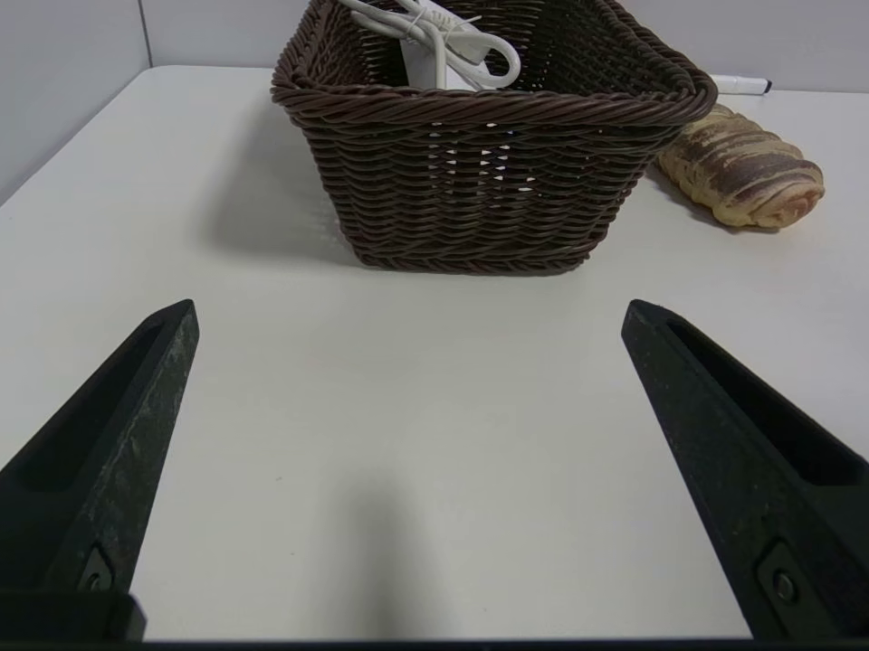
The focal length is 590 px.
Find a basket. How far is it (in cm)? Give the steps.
Location: (490, 171)
Edge pixels: (305, 138), (676, 138)
Apparent size = 676 - 305 = 371 px
Actual size: about 16.5 cm
Distance from the camera = focal length * actual size / apparent size = 590 * 16.5 / 371 = 26.2 cm
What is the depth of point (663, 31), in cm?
58.6
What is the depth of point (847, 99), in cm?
53.8
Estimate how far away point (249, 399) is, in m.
0.269
